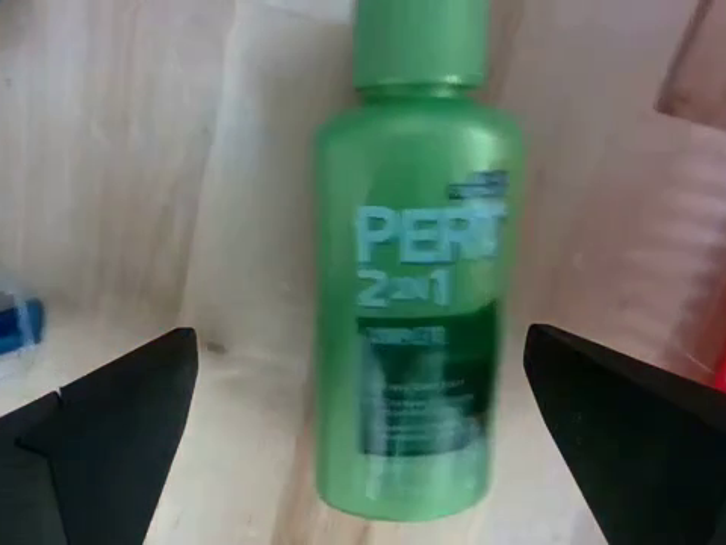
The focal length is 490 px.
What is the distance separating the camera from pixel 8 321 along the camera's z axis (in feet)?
0.34

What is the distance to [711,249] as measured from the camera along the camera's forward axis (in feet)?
0.39

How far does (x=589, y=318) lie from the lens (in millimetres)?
120

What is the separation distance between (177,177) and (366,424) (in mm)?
63

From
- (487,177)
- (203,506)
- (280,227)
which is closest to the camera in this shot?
(487,177)

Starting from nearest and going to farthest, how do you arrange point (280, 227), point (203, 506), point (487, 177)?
point (487, 177)
point (280, 227)
point (203, 506)

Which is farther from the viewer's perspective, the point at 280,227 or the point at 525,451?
the point at 525,451

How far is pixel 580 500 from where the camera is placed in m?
0.14

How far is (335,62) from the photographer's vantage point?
0.322 feet

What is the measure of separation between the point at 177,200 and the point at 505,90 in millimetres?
72

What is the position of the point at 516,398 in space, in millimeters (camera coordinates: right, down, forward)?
(38, 31, 125)

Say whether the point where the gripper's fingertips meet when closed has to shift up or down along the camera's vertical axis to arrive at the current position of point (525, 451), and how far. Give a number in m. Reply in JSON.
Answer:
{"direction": "down", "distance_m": 0.028}

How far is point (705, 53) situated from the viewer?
104mm

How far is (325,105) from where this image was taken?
0.10 m

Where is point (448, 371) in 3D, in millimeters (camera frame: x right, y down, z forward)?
(15, 17, 88)

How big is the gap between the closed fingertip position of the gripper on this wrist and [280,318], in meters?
0.02

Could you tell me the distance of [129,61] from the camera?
3.70 inches

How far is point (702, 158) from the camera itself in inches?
4.37

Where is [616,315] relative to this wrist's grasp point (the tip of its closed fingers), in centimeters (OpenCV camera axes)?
(5.7, -0.8, 1.1)

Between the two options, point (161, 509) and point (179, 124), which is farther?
point (161, 509)

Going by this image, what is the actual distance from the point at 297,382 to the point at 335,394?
2.8 centimetres

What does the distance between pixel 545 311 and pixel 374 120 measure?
0.07 m

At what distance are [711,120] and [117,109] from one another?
0.12m

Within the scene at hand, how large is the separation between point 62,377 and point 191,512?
0.161ft

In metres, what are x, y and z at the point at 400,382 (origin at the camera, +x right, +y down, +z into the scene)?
(0.006, 0.019, 0.088)

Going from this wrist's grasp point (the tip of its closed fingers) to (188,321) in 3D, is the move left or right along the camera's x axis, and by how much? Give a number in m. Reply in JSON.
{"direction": "left", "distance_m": 0.043}

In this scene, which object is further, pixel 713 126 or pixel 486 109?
pixel 713 126
